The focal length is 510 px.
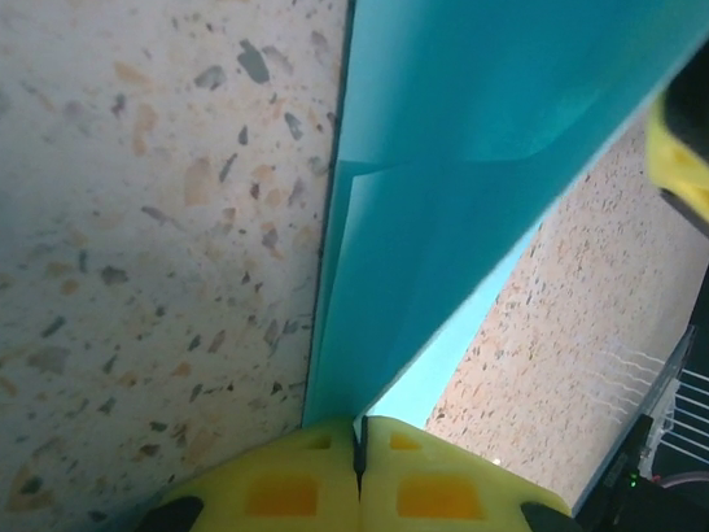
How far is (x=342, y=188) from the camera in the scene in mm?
73

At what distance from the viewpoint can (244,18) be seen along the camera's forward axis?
0.05 m

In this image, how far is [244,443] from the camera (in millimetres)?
75

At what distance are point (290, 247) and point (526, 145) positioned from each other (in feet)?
0.15

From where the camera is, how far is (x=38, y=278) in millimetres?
47

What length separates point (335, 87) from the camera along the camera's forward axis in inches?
2.64

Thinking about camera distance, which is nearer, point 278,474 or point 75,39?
point 75,39

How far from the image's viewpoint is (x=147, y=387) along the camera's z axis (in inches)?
2.35

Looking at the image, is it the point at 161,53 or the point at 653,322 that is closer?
the point at 161,53

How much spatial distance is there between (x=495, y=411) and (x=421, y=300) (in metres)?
0.08

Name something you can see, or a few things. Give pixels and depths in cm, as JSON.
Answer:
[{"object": "paper", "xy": [458, 168], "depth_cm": 8.4}]

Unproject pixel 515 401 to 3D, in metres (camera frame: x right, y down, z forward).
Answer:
(0.053, 0.045, 0.168)

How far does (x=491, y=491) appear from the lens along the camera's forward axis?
0.07 meters

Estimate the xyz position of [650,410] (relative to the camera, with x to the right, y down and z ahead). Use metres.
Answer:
(0.295, 0.144, 0.502)

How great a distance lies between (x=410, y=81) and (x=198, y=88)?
0.03 metres

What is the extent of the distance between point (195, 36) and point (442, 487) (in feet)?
0.21

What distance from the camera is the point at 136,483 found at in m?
0.06

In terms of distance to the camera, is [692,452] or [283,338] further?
[692,452]
